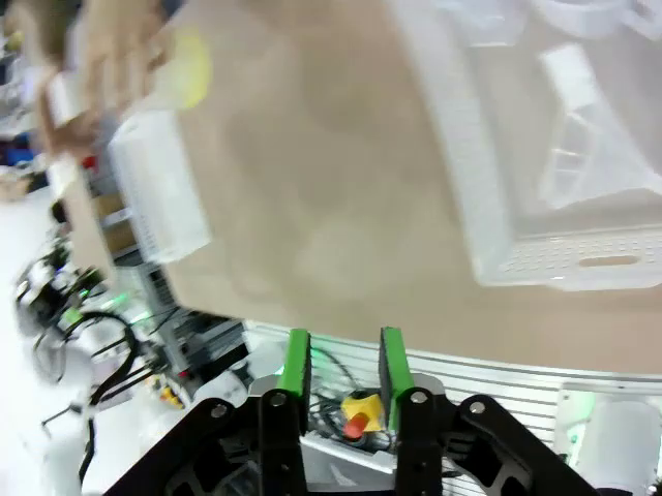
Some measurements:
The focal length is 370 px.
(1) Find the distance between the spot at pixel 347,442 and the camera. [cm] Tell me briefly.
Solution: Estimated at 85.1 centimetres.
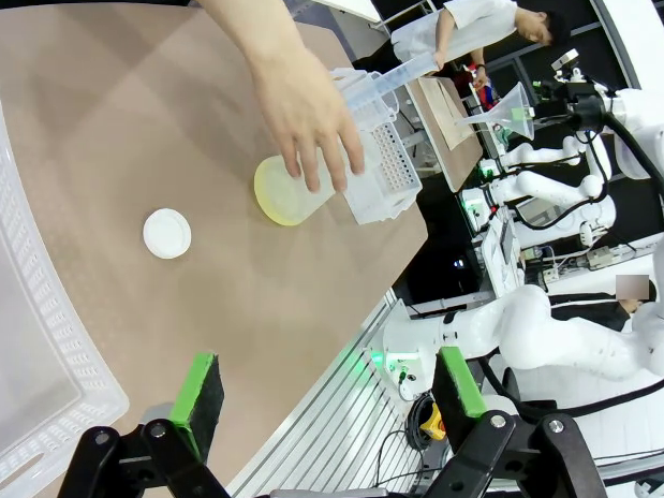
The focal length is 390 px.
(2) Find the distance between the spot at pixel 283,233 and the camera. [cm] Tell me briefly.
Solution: Estimated at 54.8 centimetres.
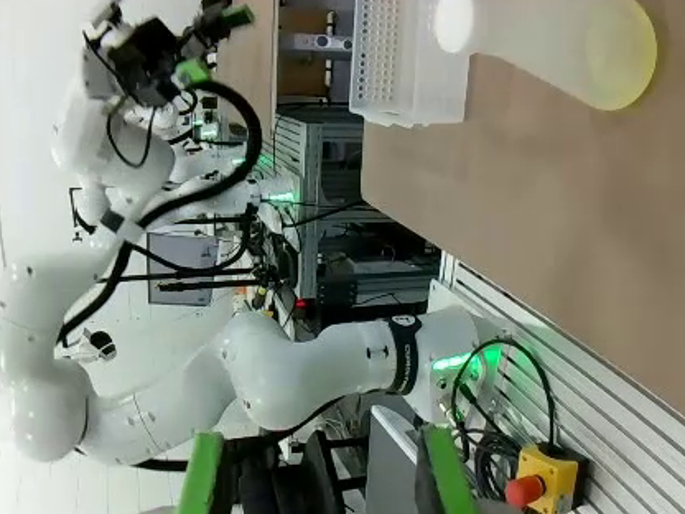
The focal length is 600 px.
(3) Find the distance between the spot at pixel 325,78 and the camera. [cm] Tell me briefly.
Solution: Estimated at 381.9 centimetres.
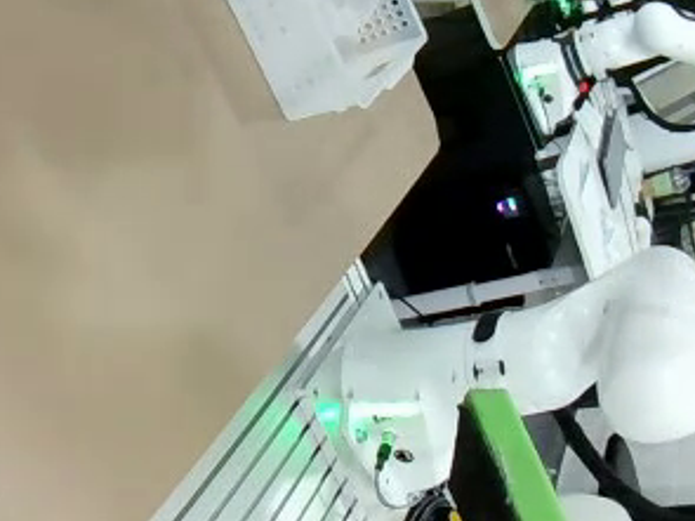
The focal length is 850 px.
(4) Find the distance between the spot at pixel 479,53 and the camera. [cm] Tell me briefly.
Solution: Estimated at 197.3 centimetres.
